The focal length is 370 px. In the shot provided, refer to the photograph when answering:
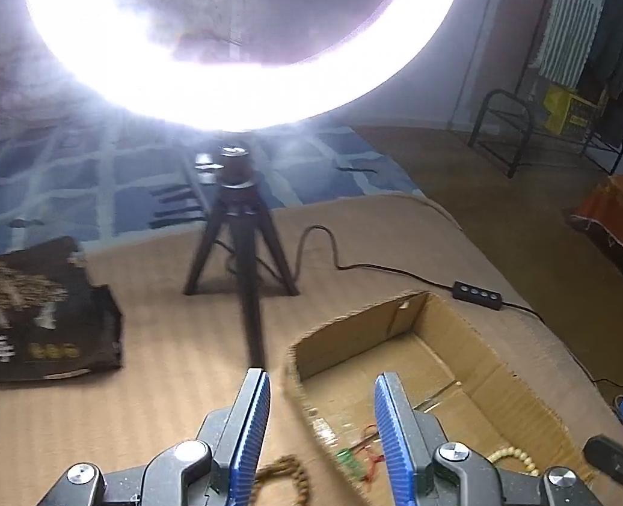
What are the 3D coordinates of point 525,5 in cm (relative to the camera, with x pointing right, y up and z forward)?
(119.9, 147.1, 151.0)

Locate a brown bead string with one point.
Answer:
(279, 499)

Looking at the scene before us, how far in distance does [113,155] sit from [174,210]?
0.255 m

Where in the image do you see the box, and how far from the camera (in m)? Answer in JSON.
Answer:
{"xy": [469, 341], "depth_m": 0.317}

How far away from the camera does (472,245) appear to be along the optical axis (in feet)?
1.771

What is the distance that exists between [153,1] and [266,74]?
0.085 metres

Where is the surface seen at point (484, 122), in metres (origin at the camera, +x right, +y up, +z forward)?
(1.022, 0.806, 1.956)

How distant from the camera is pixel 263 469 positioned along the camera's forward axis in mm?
248

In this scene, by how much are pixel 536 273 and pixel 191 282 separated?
1103mm

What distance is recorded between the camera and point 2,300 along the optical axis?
0.730 feet

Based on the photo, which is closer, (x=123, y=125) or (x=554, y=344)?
(x=554, y=344)

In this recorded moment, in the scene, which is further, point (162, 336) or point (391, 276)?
point (391, 276)

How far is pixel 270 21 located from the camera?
0.620 feet

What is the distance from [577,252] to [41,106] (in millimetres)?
1843

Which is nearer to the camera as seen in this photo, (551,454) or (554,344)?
(551,454)

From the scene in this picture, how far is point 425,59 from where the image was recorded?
163.0 centimetres

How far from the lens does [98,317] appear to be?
26.4cm

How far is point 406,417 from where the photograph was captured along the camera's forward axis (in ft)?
0.284

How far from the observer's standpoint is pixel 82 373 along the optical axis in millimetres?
282
